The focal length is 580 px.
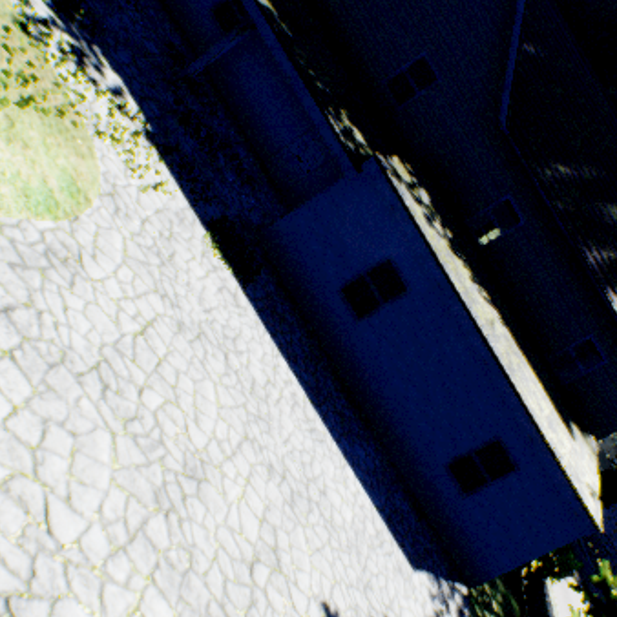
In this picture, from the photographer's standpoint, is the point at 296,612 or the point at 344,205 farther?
the point at 344,205

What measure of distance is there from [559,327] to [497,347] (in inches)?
203

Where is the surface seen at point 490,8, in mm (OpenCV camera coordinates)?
(5435, -8826, 17272)

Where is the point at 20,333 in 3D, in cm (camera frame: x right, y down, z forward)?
(-278, 27, 608)

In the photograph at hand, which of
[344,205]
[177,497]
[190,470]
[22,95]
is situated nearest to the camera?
[177,497]

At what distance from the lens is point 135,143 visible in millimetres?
11153

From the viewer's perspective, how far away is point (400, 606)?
32.3 feet

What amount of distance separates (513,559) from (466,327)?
5824mm

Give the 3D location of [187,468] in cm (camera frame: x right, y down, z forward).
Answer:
(-141, 192, 705)

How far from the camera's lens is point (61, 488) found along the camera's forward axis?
5.39 metres

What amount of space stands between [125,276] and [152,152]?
4245mm

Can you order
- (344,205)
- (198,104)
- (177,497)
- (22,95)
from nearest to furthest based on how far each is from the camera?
(177,497) → (22,95) → (344,205) → (198,104)

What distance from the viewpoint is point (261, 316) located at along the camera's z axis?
1183 cm

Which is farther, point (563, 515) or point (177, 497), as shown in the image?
point (563, 515)

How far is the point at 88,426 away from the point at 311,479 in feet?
14.8

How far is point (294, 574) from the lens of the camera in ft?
25.2

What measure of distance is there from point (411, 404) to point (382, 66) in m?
10.7

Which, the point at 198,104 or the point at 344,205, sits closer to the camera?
the point at 344,205

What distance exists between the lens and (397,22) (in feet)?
59.1

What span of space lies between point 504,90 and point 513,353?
26.0 ft

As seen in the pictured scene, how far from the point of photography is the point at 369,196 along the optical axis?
13.7 m

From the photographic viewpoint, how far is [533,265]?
17.5 meters

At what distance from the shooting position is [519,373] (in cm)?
1393
